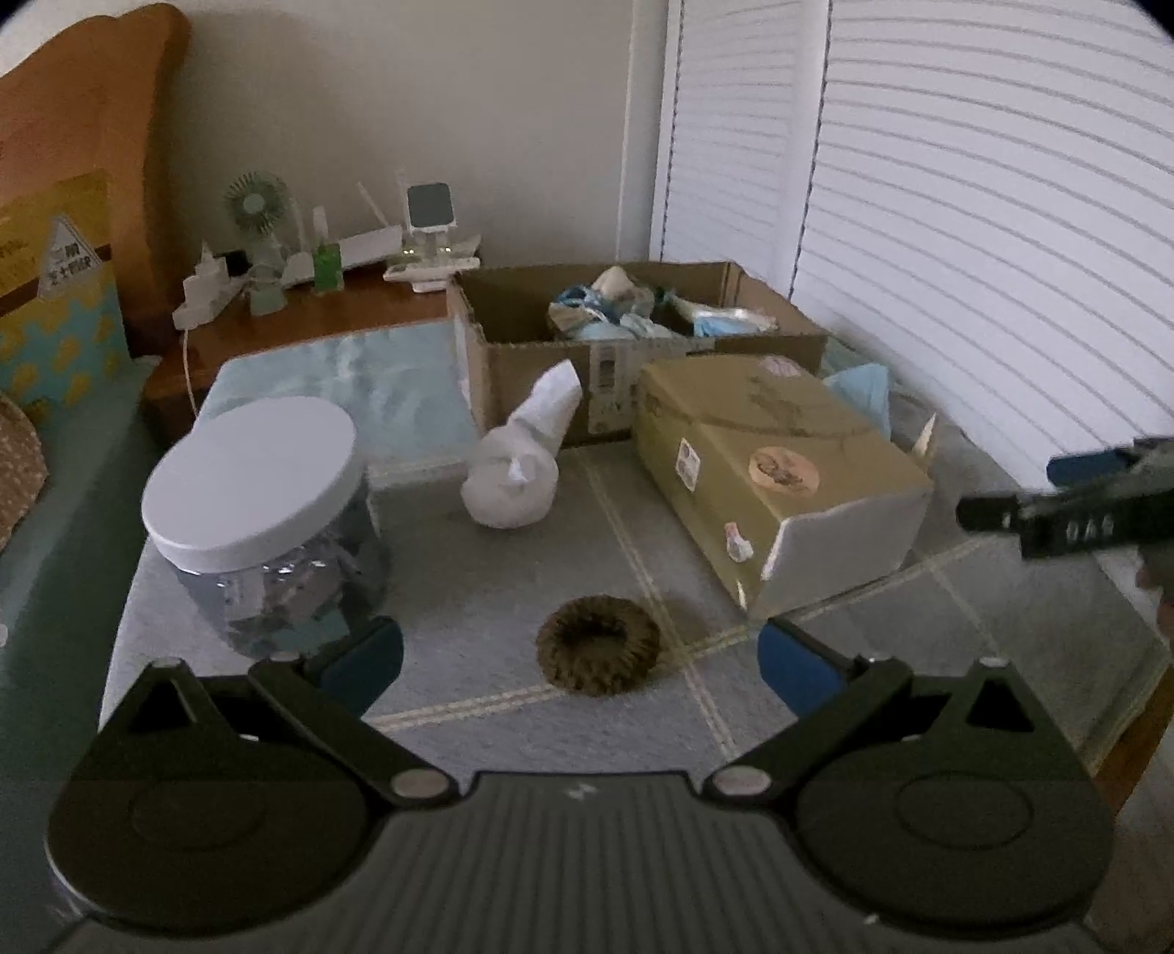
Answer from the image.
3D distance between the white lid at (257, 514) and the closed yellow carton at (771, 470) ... 191 millimeters
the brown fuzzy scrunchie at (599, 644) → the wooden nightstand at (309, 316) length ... 634 millimeters
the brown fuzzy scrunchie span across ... 49 millimeters
